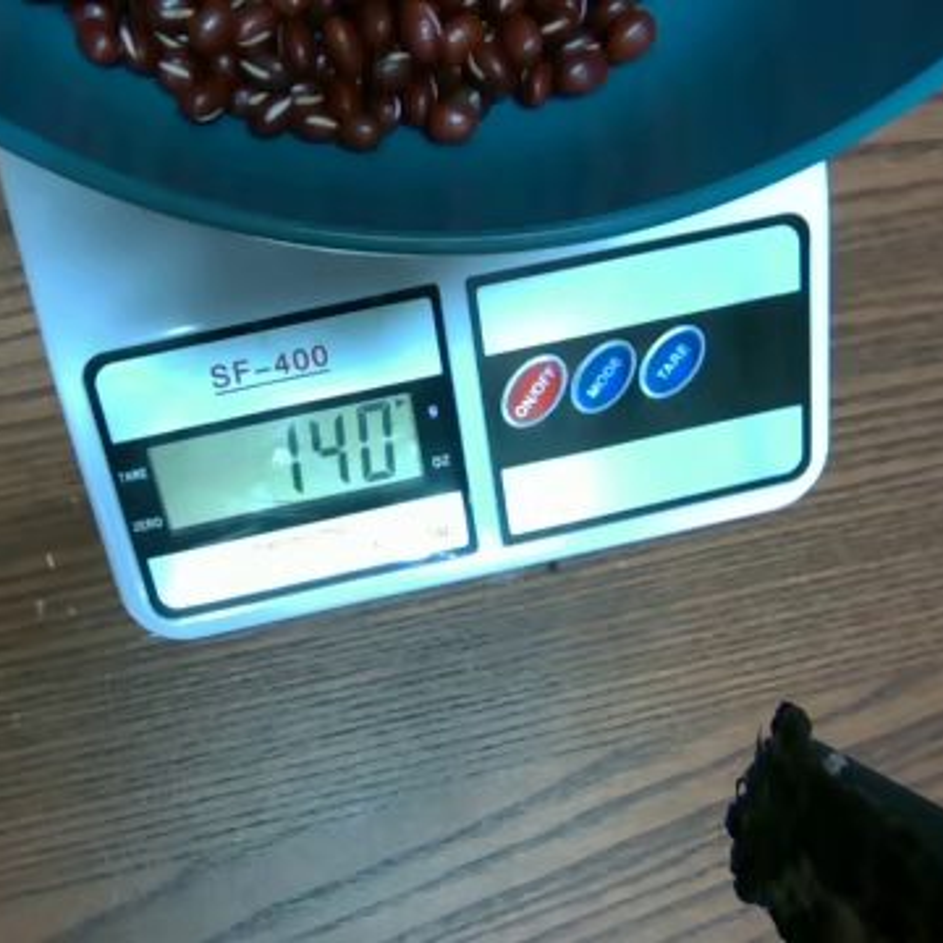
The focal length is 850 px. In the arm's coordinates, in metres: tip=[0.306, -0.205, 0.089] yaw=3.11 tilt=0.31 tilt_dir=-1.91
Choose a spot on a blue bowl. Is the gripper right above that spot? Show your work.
Blue bowl: at (771, 79)
Spot straight below the gripper: (319, 569)
Offset right in the picture ≈ 0.053 m
Offset up in the picture ≈ 0.080 m
Picture right, in the arm's axes = (cos(yaw), sin(yaw)) = (cos(3.11), sin(3.11)) = (-1.000, 0.032)
Picture up, in the arm's axes = (-sin(yaw), cos(yaw)) = (-0.032, -1.000)
Move = offset right × picture right + offset up × picture up = 0.053 × (-1.000, 0.032) + 0.080 × (-0.032, -1.000) = (-0.056, -0.078) m
Goal = tip + move = (0.306, -0.205) + (-0.056, -0.078) = (0.250, -0.283) m
Length of the move = √((-0.056)² + (-0.078)²) = 0.096 m
Lined up (within 0.02 m)? 0.096 ≥ 0.02, so no
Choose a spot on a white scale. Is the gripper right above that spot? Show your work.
White scale: at (375, 428)
Spot straight below the gripper: (319, 569)
Offset right in the picture ≈ 0.011 m
Offset up in the picture ≈ 0.030 m
Picture right, in the arm's axes = (cos(yaw), sin(yaw)) = (cos(3.11), sin(3.11)) = (-1.000, 0.032)
Picture up, in the arm's axes = (-sin(yaw), cos(yaw)) = (-0.032, -1.000)
Move = offset right × picture right + offset up × picture up = 0.011 × (-1.000, 0.032) + 0.030 × (-0.032, -1.000) = (-0.012, -0.030) m
Goal = tip + move = (0.306, -0.205) + (-0.012, -0.030) = (0.294, -0.235) m
Length of the move = √((-0.012)² + (-0.030)²) = 0.032 m
Lined up (within 0.02 m)? 0.032 ≥ 0.02, so no
